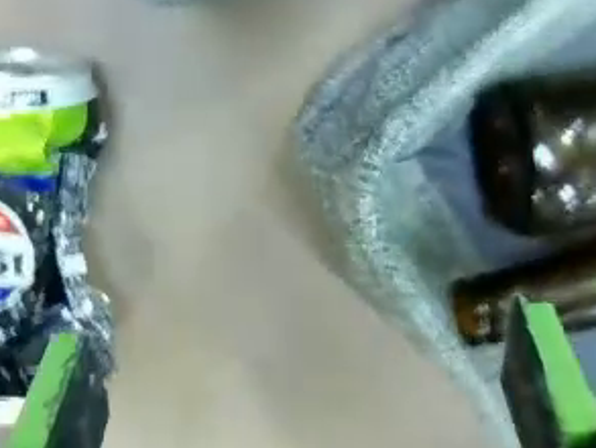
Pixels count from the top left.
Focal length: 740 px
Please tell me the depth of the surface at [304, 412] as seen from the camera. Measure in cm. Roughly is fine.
31 centimeters

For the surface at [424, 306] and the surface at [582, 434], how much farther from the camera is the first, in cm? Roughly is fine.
9 centimeters

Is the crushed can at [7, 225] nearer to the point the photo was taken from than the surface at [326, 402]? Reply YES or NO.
YES

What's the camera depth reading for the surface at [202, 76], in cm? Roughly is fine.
25 centimeters

